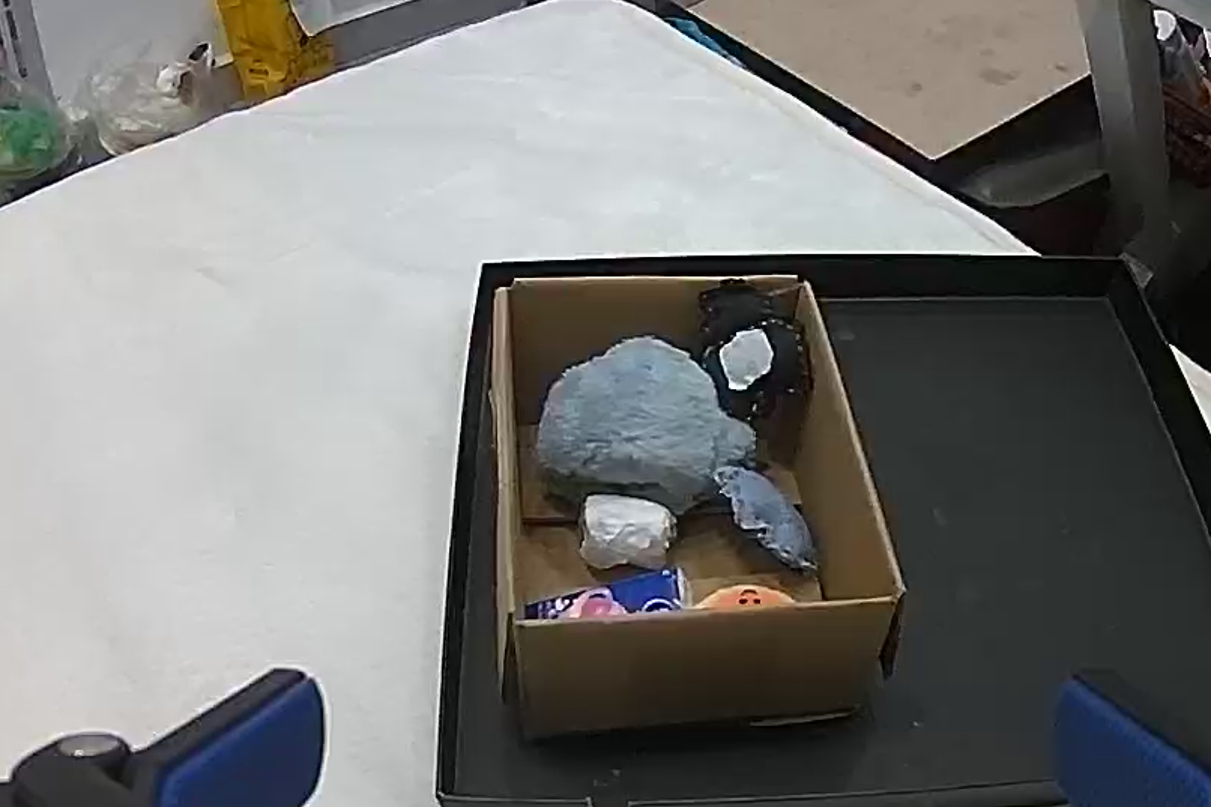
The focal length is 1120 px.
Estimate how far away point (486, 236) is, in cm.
71.2
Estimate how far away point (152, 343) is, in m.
0.63
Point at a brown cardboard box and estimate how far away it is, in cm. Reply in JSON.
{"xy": [576, 674], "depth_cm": 41.2}
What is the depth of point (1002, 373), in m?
0.63
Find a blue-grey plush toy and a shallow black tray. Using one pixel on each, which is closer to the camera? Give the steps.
Blue-grey plush toy: at (627, 423), depth ≈ 48.5 cm
Shallow black tray: at (1069, 525), depth ≈ 55.6 cm
Compare the depths: 48.5 < 55.6
Answer: blue-grey plush toy
